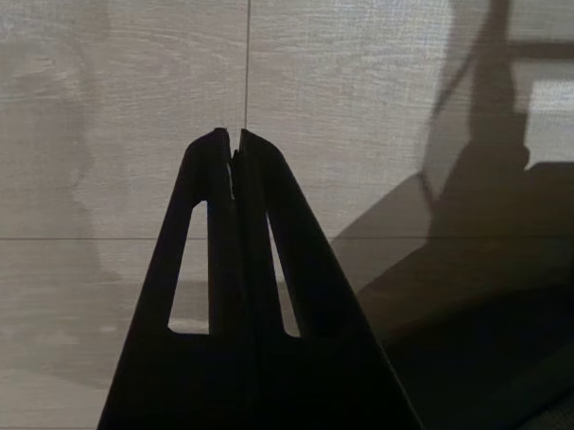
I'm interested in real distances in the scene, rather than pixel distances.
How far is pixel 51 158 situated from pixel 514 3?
1.109 feet

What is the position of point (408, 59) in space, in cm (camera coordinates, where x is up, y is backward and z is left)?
(10.9, -44.0, -8.2)

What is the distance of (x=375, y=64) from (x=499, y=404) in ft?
0.742

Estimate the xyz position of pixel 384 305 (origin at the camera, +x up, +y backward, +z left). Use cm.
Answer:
(-7.3, -53.1, -7.6)

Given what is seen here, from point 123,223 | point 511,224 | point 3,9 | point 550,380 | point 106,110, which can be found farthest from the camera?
point 511,224

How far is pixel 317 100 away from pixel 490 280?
8.33 inches

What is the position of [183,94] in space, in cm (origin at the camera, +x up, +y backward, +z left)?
(8.5, -42.7, 7.3)

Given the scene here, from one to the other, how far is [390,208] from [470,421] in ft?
0.579

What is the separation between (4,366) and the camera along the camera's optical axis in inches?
20.00

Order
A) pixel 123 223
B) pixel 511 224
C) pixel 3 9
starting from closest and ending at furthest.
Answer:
pixel 3 9, pixel 123 223, pixel 511 224

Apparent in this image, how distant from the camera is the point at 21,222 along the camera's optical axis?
0.451m

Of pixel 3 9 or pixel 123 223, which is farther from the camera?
pixel 123 223

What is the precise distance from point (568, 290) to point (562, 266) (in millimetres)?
20

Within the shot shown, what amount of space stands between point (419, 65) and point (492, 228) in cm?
14.7

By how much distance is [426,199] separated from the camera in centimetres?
49.2

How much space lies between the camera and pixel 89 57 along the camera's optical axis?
0.405 meters

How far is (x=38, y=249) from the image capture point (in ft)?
1.523

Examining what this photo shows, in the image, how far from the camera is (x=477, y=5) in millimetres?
430

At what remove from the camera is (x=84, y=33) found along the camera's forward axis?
1.302ft

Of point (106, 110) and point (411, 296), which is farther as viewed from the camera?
point (411, 296)

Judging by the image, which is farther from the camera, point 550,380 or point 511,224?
point 511,224

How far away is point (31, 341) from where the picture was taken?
500 millimetres

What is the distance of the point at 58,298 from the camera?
48.6cm
